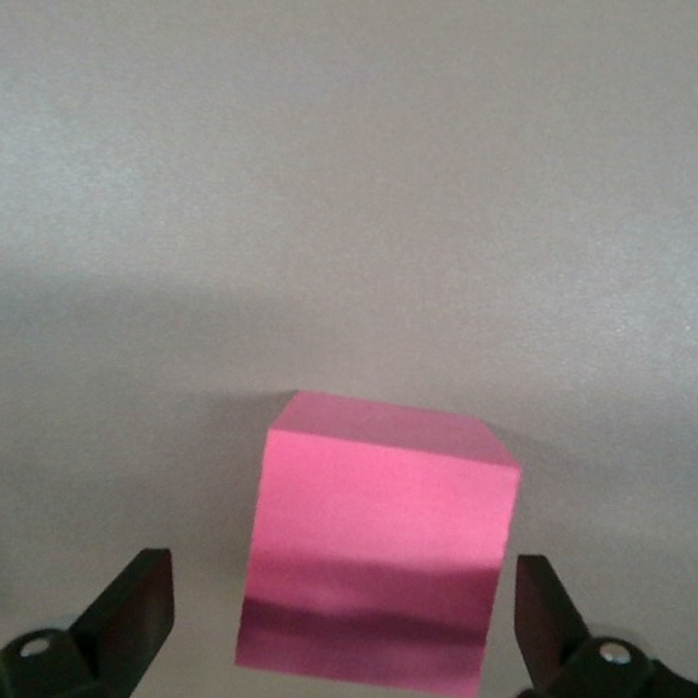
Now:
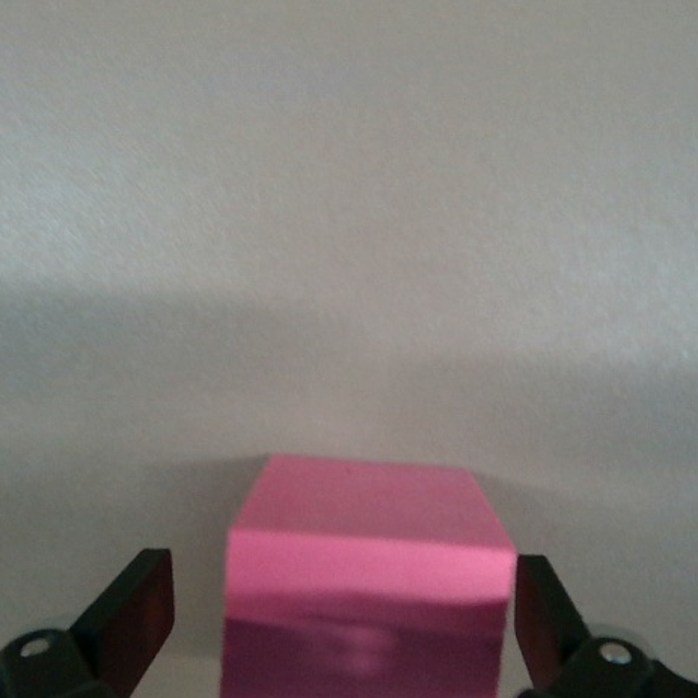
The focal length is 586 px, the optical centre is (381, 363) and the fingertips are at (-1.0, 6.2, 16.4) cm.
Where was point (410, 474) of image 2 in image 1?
[428, 418]
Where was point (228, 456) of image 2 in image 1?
[257, 391]
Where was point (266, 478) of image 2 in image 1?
[295, 404]
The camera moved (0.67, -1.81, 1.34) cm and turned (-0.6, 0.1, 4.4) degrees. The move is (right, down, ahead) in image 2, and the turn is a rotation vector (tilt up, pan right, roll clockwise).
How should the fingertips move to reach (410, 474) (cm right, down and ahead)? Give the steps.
Match in image 1: (428, 418)
Lens distortion: small
Corrected for the turn = (428, 418) rotated by (0.6, -0.1, -4.4) degrees = (431, 408)
Disparity in y = 408 - 474 = -66 px
Pixels from centre = 408 - 363 = 45 px
Depth = (focal length * move down - pixels from centre * move ahead) / disparity = (586 * (-1.81) - 45 * 1.34) / (-66) = (-1060.66 - 60.3) / (-66) = -1120.96 / (-66) = 17.0 cm
Right of the camera = (x - centre x) * depth / focal length = (410 - 381) * 17.0 / 586 = 0.8 cm
Down from the camera = (y - centre y) * depth / focal length = (474 - 363) * 17.0 / 586 = 3.2 cm
Offset = (right, down, depth) - fingertips = (0.8, 3.2, 17.0) - (-1.0, 6.2, 16.4) = (1.8, -3.0, 0.6) cm
Between the fingers? no
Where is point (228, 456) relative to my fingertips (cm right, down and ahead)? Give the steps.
Match in image 1: (257, 391)
Lens distortion: small
Corrected for the turn = (257, 391) rotated by (0.6, -0.1, -4.4) degrees = (258, 394)
Disparity in y = 394 - 456 = -62 px
Pixels from centre = 394 - 363 = 31 px
Depth = (focal length * move down - pixels from centre * move ahead) / disparity = (586 * (-1.81) - 31 * 1.34) / (-62) = (-1060.66 - 41.54) / (-62) = -1102.2 / (-62) = 17.8 cm
Right of the camera = (x - centre x) * depth / focal length = (228 - 381) * 17.8 / 586 = -4.6 cm
Down from the camera = (y - centre y) * depth / focal length = (456 - 363) * 17.8 / 586 = 2.8 cm
Offset = (right, down, depth) - fingertips = (-4.6, 2.8, 17.8) - (-1.0, 6.2, 16.4) = (-3.6, -3.4, 1.4) cm
Between the fingers? no
